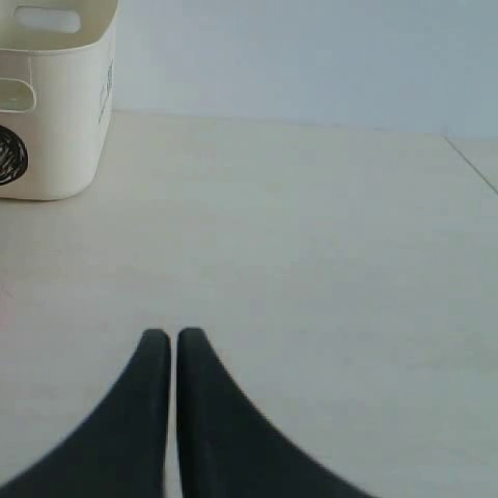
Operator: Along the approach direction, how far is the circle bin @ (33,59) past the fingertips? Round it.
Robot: About 30 cm along the axis.
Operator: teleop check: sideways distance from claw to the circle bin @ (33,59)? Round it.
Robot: Close to 11 cm to the left.
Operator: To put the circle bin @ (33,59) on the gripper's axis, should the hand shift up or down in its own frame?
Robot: You'd move up.
